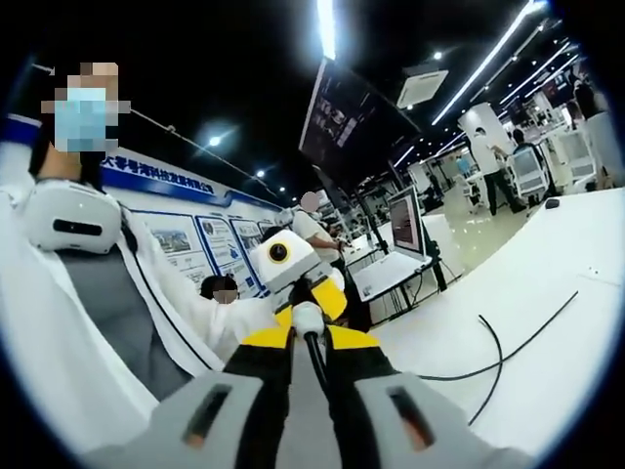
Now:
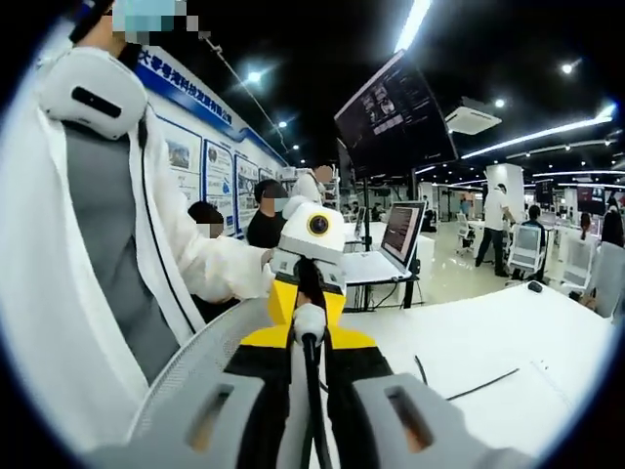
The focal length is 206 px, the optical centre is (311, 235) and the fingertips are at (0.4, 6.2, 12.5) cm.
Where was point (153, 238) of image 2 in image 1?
[173, 326]
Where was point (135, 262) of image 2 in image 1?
[165, 352]
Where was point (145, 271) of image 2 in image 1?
[176, 357]
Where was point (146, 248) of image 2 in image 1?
[170, 336]
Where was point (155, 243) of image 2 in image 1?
[176, 330]
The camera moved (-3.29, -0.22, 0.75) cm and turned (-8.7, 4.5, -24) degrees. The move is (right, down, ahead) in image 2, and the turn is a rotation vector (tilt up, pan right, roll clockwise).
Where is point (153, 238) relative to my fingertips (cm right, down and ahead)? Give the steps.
In image 1: (173, 326)
Lens distortion: too large to triangulate
Estimated depth: about 21.8 cm
Right of the camera: about -21.2 cm
Down from the camera: about 0.5 cm
From the fingertips = (right, down, depth) - fingertips = (-21.2, 0.5, 21.8) - (0.4, 6.2, 12.5) = (-21.6, -5.7, 9.3) cm
Would the fingertips close on that exact spot? no
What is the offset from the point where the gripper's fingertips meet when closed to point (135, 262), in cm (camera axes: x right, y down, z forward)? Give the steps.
In image 1: (165, 352)
Lens distortion: too large to triangulate
Estimated depth: about 17.6 cm
Right of the camera: about -20.9 cm
Down from the camera: about 3.2 cm
From the fingertips = (right, down, depth) - fingertips = (-20.9, 3.2, 17.6) - (0.4, 6.2, 12.5) = (-21.3, -3.0, 5.1) cm
Would the fingertips close on that exact spot? no
